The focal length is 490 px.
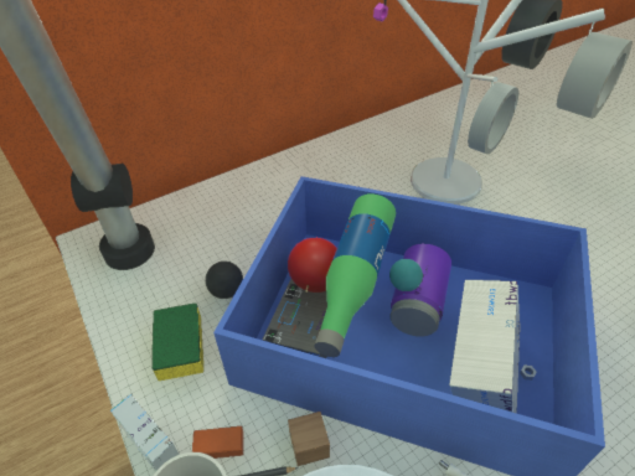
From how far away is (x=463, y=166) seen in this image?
3.059 feet

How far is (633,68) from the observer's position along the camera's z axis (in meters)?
1.219

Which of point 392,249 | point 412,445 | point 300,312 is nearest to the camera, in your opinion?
point 412,445

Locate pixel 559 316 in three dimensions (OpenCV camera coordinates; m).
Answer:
(0.322, 0.105, 0.664)

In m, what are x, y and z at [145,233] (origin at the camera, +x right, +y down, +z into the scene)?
(-0.282, -0.007, 0.788)

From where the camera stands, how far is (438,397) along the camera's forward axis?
0.493 m

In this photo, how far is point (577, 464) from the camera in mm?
494

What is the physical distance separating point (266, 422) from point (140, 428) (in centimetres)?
15.1

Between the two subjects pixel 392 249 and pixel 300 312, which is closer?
pixel 300 312

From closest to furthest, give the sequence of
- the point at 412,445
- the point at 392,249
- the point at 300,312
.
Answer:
the point at 412,445 < the point at 300,312 < the point at 392,249

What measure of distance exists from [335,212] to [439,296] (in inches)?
8.36

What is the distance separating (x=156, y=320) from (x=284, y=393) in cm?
20.9

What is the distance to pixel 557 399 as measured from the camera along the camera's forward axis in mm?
599

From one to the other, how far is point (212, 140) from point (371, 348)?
1.678 feet

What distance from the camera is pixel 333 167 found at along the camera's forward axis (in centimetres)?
96.1

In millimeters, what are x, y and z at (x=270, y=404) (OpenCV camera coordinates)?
(-59, 210, 615)

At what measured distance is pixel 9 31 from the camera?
467 millimetres

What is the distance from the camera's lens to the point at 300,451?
535mm

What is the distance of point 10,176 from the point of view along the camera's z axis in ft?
7.731

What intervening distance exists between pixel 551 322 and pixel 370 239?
0.294 metres

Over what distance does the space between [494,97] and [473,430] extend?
0.399 meters
